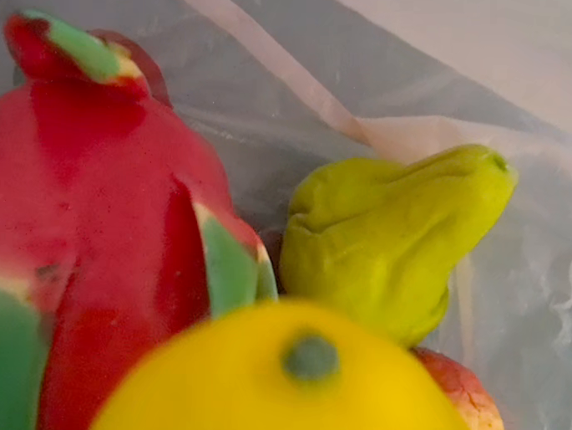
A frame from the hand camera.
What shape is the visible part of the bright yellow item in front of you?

Smooth and rounded, like a dome.

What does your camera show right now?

I see a close-up of several toy-like fruits, including a red-and-green dragon fruit, a yellow-green pear-like one and a rounded yellow one, resting on clear plastic.

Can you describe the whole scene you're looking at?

Several artificial-looking fruits are grouped together on a crinkled, see-through plastic sheet or bag over a greyish surface. A red one with green-tipped scales fills the left, a wrinkled yellow-green one sits to the right, and a bright yellow one with a dark green spot is in front. A bit of something reddish peeks out from behind the yellow one at the lower right.

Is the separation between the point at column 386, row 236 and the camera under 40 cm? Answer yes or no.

yes

